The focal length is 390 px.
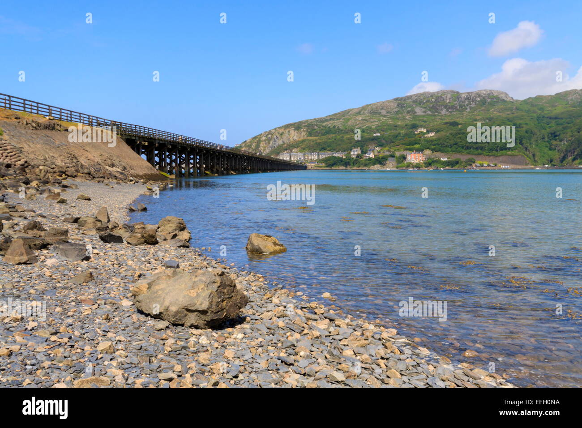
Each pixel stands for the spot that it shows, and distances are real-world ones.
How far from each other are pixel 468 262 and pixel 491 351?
350 inches

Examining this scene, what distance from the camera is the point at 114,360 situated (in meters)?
6.10

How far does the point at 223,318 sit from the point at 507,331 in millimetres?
6323

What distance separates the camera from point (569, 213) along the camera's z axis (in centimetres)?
3431

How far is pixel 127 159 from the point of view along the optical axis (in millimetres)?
60438

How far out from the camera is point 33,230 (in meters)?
14.9

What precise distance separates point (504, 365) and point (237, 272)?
881 centimetres

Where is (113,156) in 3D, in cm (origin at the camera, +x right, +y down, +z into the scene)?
(-2574, -839, 5669)

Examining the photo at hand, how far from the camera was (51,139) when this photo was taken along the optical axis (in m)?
46.6

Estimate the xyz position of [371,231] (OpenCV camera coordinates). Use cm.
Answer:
(490, 108, 2391)

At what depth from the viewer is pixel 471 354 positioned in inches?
301

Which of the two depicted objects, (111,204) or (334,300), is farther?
(111,204)

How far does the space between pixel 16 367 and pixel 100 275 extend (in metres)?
5.64

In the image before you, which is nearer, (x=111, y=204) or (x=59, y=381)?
(x=59, y=381)

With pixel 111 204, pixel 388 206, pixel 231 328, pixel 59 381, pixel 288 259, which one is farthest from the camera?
pixel 388 206

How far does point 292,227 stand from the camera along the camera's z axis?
2525 cm

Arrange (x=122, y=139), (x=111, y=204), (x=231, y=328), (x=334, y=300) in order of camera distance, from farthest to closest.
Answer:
(x=122, y=139), (x=111, y=204), (x=334, y=300), (x=231, y=328)

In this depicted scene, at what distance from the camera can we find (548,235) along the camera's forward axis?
22.9 metres

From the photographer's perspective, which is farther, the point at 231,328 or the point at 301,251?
the point at 301,251

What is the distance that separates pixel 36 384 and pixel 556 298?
1261 centimetres

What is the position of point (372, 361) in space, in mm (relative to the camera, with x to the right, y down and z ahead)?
(1426, 2589, 6879)

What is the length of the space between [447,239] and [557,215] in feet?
60.2

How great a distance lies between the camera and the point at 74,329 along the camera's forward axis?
718 centimetres
